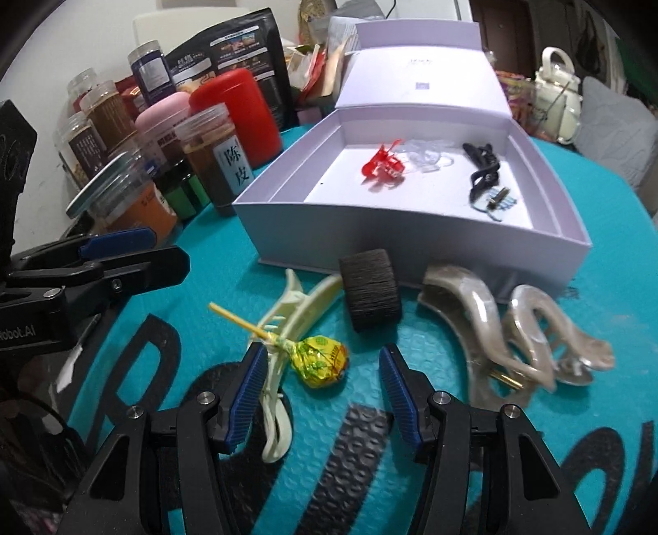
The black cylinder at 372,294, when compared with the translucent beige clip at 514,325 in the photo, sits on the left.
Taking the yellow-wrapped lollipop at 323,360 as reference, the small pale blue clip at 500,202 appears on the right side in the photo.
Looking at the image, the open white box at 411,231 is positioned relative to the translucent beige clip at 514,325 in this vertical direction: up.
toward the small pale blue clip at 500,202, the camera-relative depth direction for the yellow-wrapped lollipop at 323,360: farther
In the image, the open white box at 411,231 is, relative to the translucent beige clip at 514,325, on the left.
